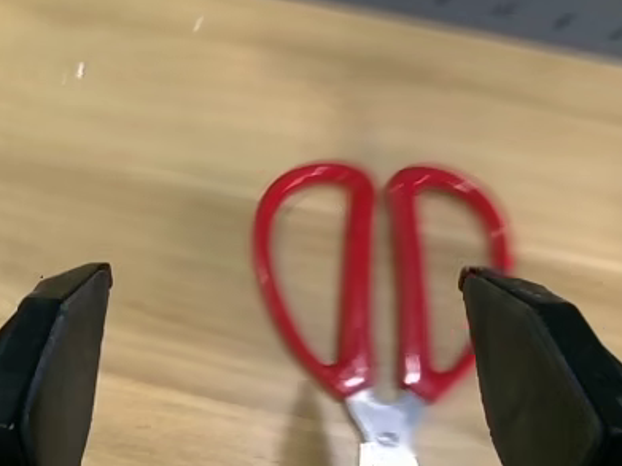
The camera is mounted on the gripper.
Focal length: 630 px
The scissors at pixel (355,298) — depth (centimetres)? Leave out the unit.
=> 21.2
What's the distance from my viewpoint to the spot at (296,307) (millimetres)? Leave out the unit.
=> 212
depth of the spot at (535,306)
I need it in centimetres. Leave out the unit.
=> 10.5
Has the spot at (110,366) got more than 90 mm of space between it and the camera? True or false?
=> True.
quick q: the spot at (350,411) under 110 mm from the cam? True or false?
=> False.
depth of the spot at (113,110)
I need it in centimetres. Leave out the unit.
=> 23.9
